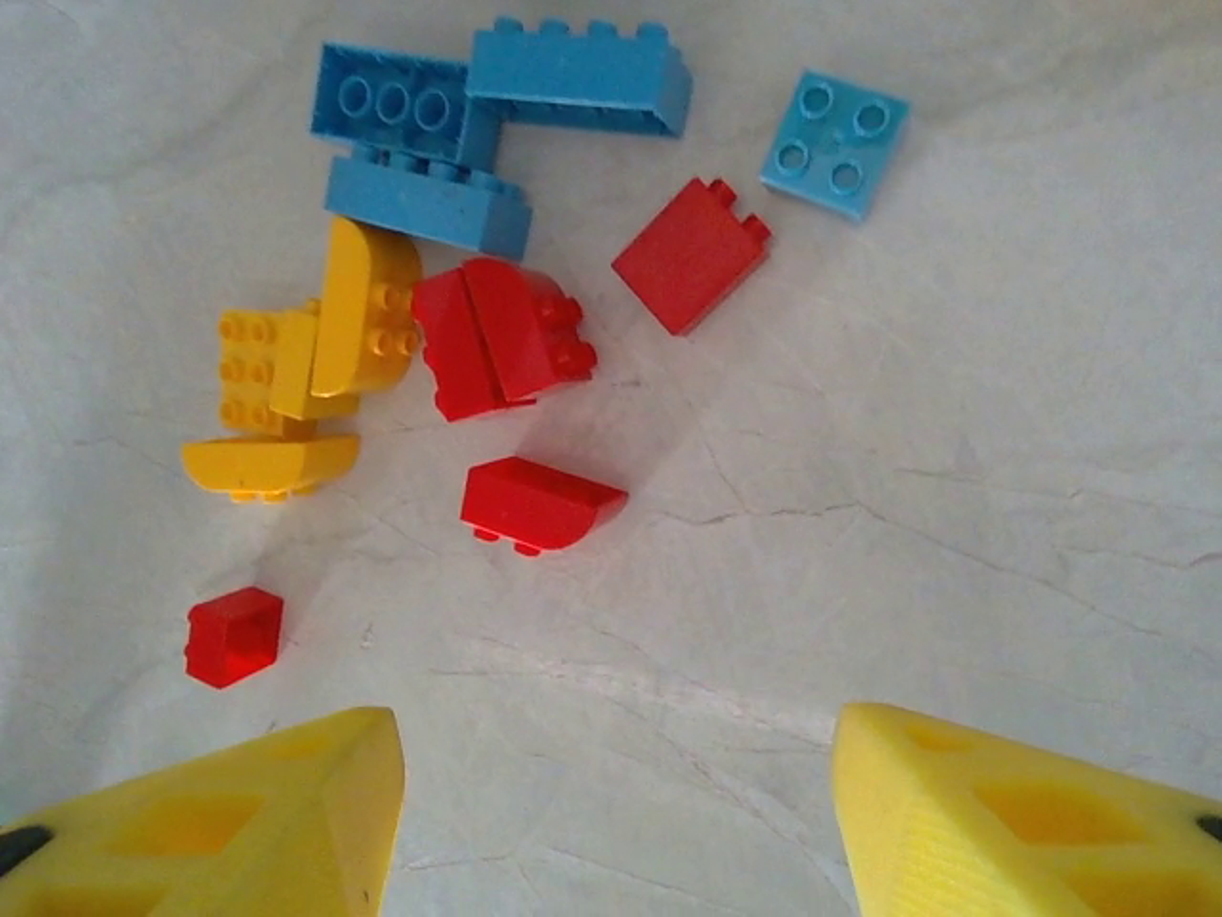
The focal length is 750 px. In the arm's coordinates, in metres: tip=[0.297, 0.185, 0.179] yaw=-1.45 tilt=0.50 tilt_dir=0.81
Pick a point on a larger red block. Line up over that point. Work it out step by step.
Larger red block: pixel (684, 262)
Going straight down, the gripper lands at: (776, 526)
Error right in the image ≈ -0.026 m
Error up in the image ≈ 0.085 m
Image right, in the arm's axes = (cos(yaw), sin(yaw)) = (cos(-1.45), sin(-1.45)) = (0.121, -0.993)
Image up, in the arm's axes = (-sin(yaw), cos(yaw)) = (0.993, 0.121)
Move = error right × image right + error up × image up = -0.026 × (0.121, -0.993) + 0.085 × (0.993, 0.121) = (0.081, 0.036) m
Goal = tip + move = (0.297, 0.185) + (0.081, 0.036) = (0.378, 0.221) m
Length of the move = √(0.081² + 0.036²) = 0.089 m
Lined up before moving (within 0.02 m)? 0.089 ≥ 0.02, so no
